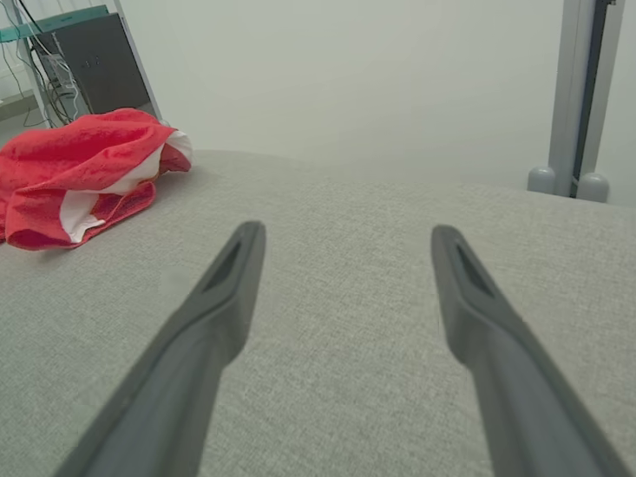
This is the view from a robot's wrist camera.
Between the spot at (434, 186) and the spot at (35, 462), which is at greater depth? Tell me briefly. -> The spot at (434, 186) is further.
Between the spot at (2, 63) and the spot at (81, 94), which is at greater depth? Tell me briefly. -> The spot at (2, 63) is further.
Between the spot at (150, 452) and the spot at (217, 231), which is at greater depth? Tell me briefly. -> The spot at (217, 231) is further.
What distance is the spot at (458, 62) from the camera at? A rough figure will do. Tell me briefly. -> Roughly 0.61 m from the viewpoint.
